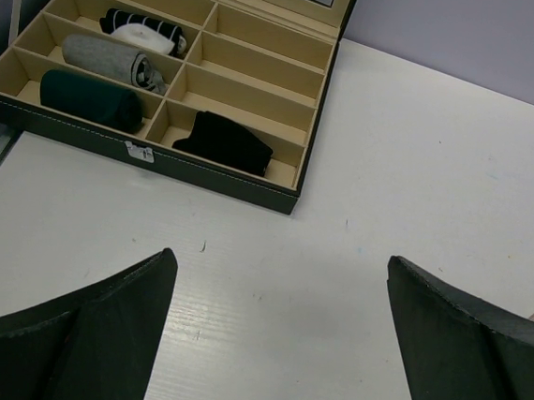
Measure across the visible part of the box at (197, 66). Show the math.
Physical size ≈ 33.2 cm
Opposite edges: (34, 20), (323, 103)
Size in pixels = √((323 − 34)² + (103 − 20)²) = 301 px
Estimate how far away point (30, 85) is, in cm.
41.0
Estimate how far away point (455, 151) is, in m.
0.53
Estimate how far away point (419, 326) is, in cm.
11.1
